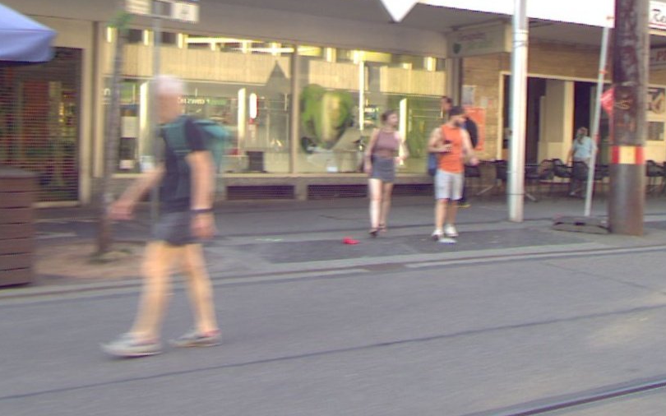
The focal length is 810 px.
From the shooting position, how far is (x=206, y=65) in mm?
14640

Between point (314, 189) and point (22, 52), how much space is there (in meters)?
8.36

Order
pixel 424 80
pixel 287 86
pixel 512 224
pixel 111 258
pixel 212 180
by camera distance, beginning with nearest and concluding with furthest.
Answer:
pixel 212 180, pixel 111 258, pixel 512 224, pixel 287 86, pixel 424 80

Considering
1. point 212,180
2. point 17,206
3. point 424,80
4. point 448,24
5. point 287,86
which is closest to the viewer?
point 212,180

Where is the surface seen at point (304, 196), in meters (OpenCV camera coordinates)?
(-0.52, -0.22, 14.50)

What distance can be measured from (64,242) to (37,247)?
42 cm

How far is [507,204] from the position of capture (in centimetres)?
1314

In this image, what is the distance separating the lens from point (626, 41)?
12.0 metres

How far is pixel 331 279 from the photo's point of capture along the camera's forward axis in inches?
306

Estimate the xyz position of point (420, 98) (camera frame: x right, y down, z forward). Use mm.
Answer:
(1828, -2244, 17076)

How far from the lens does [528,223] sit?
12.3 m

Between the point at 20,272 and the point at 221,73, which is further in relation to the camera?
the point at 221,73

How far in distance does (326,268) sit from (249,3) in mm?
7141

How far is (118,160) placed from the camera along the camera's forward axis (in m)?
12.9

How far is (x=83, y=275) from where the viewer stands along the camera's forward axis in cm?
745

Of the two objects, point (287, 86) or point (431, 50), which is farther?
point (431, 50)

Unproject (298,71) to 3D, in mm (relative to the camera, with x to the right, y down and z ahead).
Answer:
(-688, -2558, 15672)

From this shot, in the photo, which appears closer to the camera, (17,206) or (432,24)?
(17,206)

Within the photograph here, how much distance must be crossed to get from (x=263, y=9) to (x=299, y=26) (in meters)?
0.78

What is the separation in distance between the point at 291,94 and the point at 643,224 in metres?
6.28

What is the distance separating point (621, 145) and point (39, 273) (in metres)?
8.64

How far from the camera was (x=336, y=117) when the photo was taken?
1530 cm

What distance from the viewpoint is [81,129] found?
493 inches
